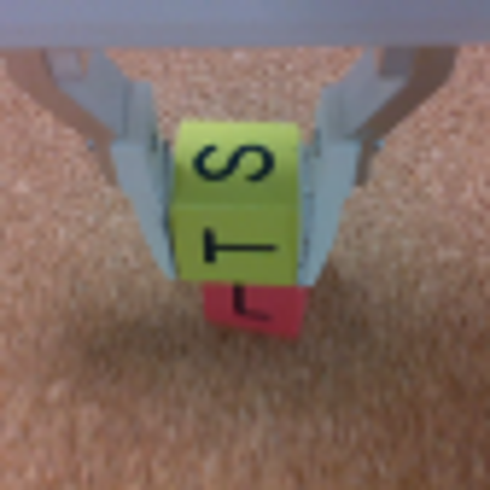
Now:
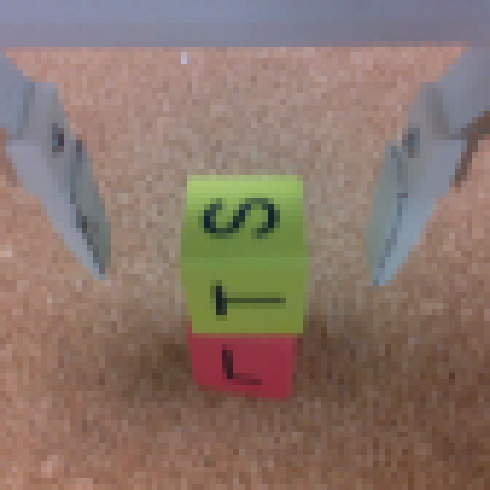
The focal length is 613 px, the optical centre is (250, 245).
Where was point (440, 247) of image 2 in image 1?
[460, 198]
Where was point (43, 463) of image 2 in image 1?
[50, 388]
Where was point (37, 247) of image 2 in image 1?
[52, 183]
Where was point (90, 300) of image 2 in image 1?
[103, 235]
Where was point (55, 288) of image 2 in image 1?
[68, 223]
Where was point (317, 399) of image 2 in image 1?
[328, 339]
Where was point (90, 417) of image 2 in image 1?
[98, 345]
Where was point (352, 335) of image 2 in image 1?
[366, 279]
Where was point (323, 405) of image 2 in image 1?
[333, 344]
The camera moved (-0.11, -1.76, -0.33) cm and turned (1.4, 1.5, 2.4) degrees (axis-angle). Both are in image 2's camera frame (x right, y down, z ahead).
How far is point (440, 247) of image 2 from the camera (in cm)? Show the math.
Match in image 1: (460, 198)
Lens distortion: small
Corrected for the turn = (460, 198) rotated by (-1.4, -1.5, -2.4) degrees = (440, 205)
Shift in y = 205 − 247 = -42 px
Pixels from centre = 205 − 245 = -40 px
Depth = (focal length × move down − pixels from centre × move ahead) ÷ shift = (613 × (-1.76) − (-40) × (-0.33)) ÷ (-42) = (-1078.88 − 13.2) ÷ (-42) = -1092.08 ÷ (-42) = 26.0 cm
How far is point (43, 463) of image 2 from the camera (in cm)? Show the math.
Match in image 1: (50, 388)
Lens distortion: small
Corrected for the turn = (50, 388) rotated by (-1.4, -1.5, -2.4) degrees = (37, 414)
Shift in y = 414 − 463 = -49 px
Pixels from centre = 414 − 245 = 169 px
Depth = (focal length × move down − pixels from centre × move ahead) ÷ shift = (613 × (-1.76) − 169 × (-0.33)) ÷ (-49) = (-1078.88 − (-55.77)) ÷ (-49) = -1023.11 ÷ (-49) = 20.9 cm
